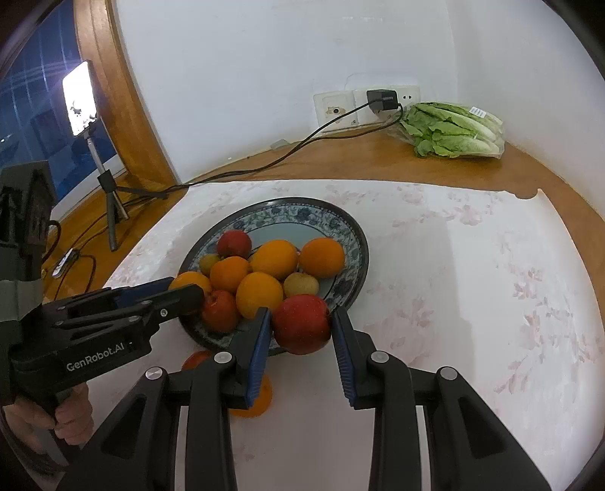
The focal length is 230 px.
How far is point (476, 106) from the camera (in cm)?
38.0
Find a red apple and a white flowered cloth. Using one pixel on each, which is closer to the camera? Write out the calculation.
Red apple: at (301, 326), depth ≈ 10.5 cm
White flowered cloth: at (477, 282), depth ≈ 15.0 cm
Depths: 10.5 < 15.0
Answer: red apple
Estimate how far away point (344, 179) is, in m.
0.31
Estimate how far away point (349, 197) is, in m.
0.27
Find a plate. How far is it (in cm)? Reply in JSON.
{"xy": [297, 220], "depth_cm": 24.0}
